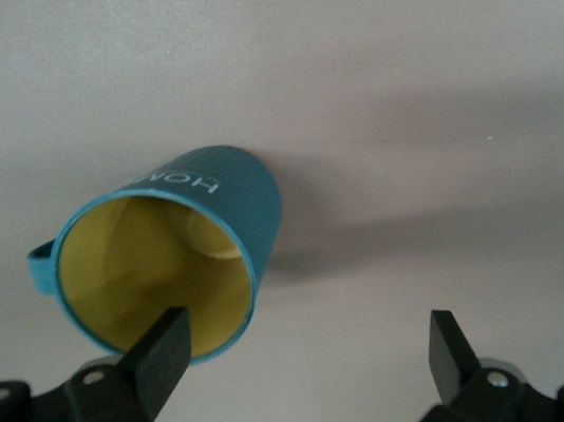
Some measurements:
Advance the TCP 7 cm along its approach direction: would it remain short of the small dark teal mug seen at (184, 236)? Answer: Yes
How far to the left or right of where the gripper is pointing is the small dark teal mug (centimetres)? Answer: 9.0 cm to the left
